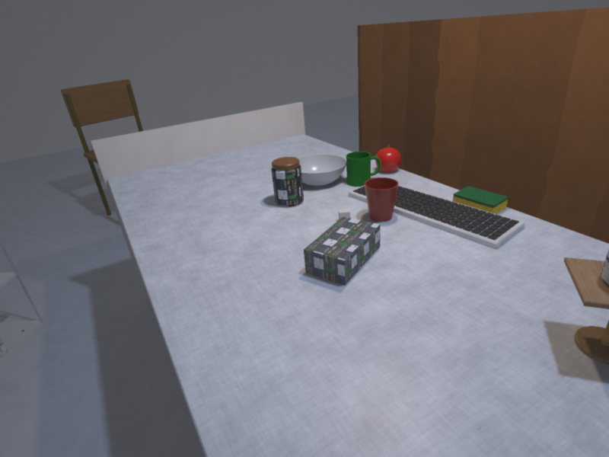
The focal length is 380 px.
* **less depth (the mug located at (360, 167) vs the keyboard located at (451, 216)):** keyboard
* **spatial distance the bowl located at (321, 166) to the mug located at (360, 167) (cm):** 18.8
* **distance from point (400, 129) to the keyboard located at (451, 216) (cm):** 89.0
